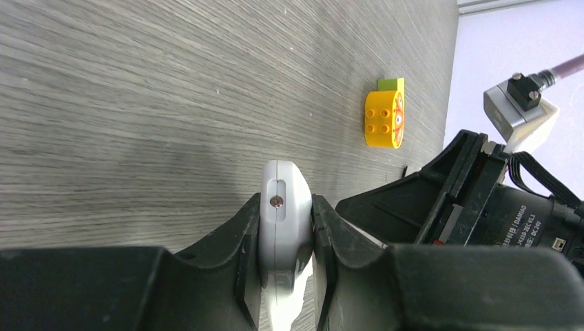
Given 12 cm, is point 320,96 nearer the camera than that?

No.

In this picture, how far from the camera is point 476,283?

About 3.2 cm.

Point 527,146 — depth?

About 21.0 cm.

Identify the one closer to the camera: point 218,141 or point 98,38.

Point 98,38.

